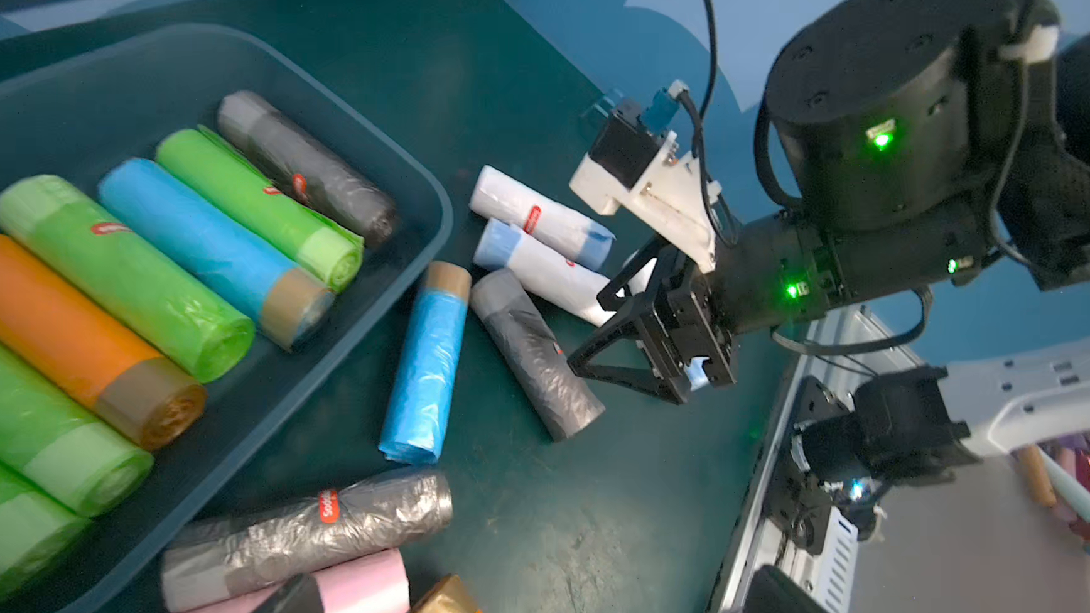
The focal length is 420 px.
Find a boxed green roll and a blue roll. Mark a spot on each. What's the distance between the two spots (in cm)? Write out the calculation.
Boxed green roll: at (196, 156), depth ≈ 30.0 cm
Blue roll: at (419, 407), depth ≈ 29.5 cm
Offset across the image ≈ 23.2 cm
Depth offset = 30.0 - 29.5 = 0.5 cm
Distance = sqrt(offset across the image^2 + depth offset^2) = sqrt(23.2^2 + 0.5^2) = 23.2 cm
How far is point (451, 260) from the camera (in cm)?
40.1
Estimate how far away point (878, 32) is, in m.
0.150
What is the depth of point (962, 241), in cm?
16.6
